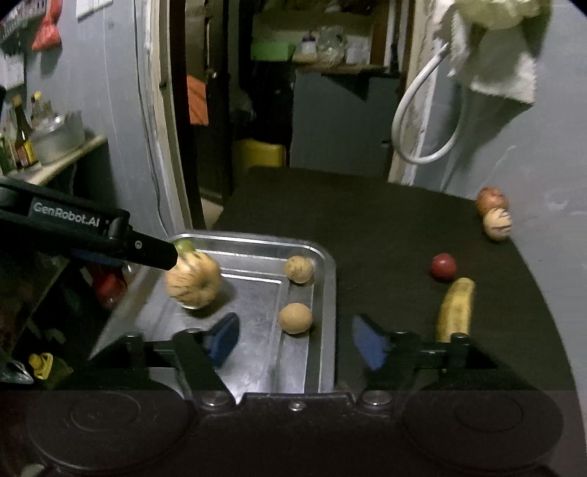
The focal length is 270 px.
Checking the spot at pixel <158, 339> against the spot at pixel <353, 97>, the farther from the camera turns out to be the spot at pixel <353, 97>.
Checking the spot at pixel <386, 88> against the spot at pixel <145, 148>, the farther from the camera turns out to be the spot at pixel <386, 88>.
Checking the spot at pixel <76, 148> against the spot at pixel <442, 250>, the farther from the camera turns out to be the spot at pixel <76, 148>.
In this image, the depth of the spot at pixel <236, 252> is roughly 31 cm.
